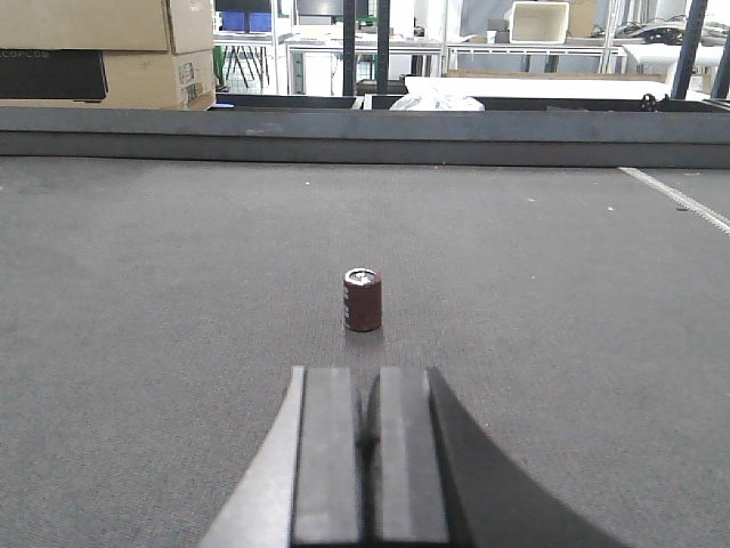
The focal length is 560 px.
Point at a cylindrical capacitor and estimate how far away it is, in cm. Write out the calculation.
Location: (363, 299)
Opposite edges: (362, 268), (362, 331)
Size in pixels = 331 − 268 = 63 px
Real size ≈ 4.8 cm
Distance from the camera = focal length × real size / size in pixels = 560 × 4.8 / 63 = 42.7 cm
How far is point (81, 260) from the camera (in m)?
0.546
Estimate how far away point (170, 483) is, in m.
0.295
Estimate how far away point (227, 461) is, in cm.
31.0
